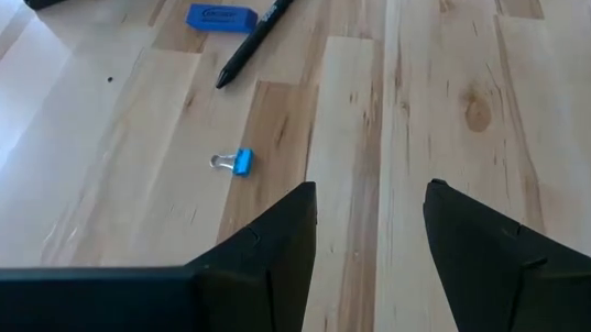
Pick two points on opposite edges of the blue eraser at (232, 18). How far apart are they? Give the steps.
Physical size ~ 5.0 cm
Endpoints: (187, 16), (257, 20)
Apparent size = sqrt((257 - 187)**2 + (20 - 16)**2) = 70 px
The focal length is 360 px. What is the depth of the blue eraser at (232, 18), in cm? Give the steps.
Depth = focal length * physical size / apparent size = 360 * 5.0 / 70 = 25.7 cm
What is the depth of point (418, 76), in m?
0.25
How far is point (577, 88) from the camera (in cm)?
25.4
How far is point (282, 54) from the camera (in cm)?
25.5
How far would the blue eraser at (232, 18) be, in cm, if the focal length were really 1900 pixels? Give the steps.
Depth = focal length * physical size / apparent size = 1900 * 5.0 / 70 = 135.7 cm
